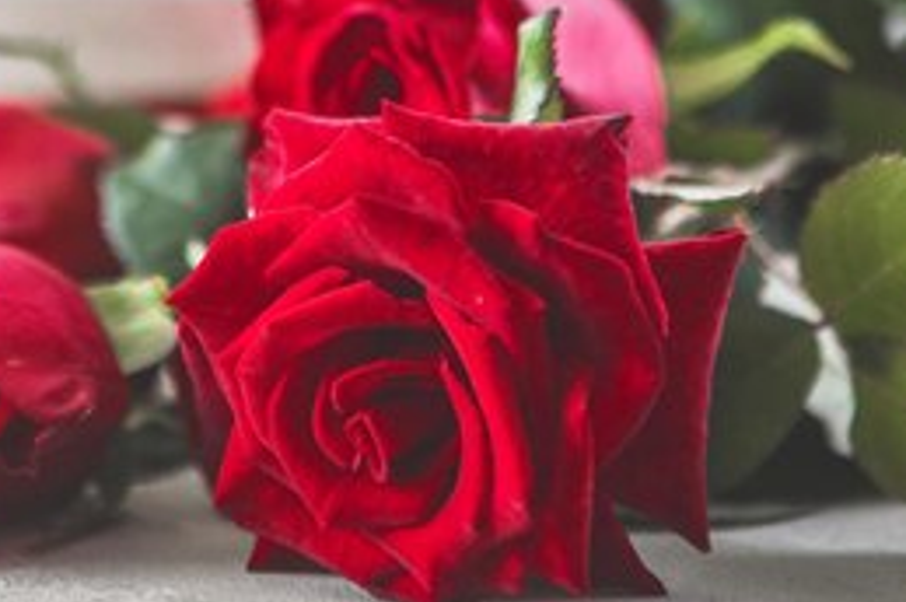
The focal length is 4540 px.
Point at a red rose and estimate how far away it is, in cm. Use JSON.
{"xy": [449, 358], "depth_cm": 57.5}
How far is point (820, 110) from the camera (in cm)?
71.2
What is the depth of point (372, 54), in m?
0.628
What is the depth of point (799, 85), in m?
0.710
